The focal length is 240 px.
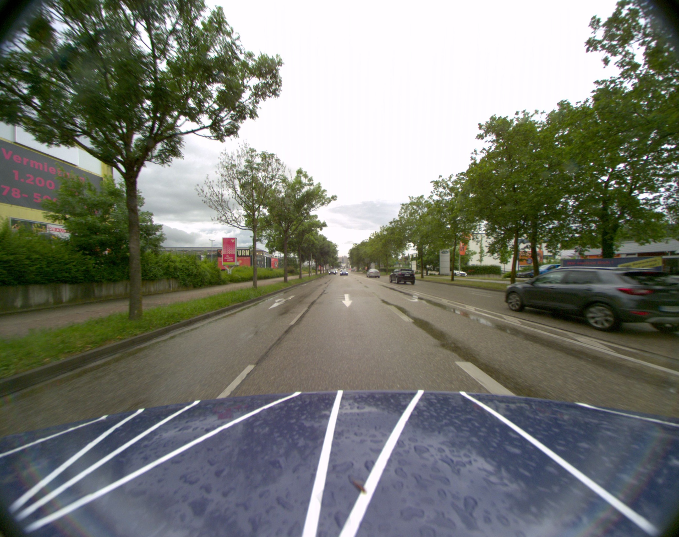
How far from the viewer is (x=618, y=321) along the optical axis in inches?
200

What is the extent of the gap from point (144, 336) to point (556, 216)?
2704cm

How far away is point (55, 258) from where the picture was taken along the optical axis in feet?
30.6

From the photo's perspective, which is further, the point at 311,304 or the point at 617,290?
the point at 311,304

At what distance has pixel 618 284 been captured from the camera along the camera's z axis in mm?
5352

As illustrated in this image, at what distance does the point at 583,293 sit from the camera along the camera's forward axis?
5.89 m

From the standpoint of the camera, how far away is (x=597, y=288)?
19.8 ft

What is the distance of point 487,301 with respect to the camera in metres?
11.4

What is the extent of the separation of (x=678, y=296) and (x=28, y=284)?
58.5ft

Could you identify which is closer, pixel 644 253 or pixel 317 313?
pixel 317 313

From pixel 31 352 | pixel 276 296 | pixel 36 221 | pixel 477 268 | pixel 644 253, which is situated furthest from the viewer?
pixel 477 268

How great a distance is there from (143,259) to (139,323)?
10105 mm

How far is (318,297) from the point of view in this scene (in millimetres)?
13822

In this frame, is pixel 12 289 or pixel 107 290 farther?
pixel 107 290

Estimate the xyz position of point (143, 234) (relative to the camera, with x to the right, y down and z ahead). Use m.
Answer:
(-10.33, -1.93, 12.46)

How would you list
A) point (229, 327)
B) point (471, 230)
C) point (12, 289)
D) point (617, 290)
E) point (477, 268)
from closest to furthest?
point (617, 290) < point (229, 327) < point (12, 289) < point (471, 230) < point (477, 268)

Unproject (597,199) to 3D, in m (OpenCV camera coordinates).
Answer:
(15.77, -4.42, 14.67)

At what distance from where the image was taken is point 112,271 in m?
11.6

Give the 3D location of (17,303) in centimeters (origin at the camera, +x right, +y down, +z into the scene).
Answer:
(-1130, 114, 833)

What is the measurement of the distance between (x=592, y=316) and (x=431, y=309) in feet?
14.4

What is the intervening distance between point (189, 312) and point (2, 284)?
6.05 meters

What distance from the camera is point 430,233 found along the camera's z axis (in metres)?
28.7

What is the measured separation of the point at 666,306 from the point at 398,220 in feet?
104
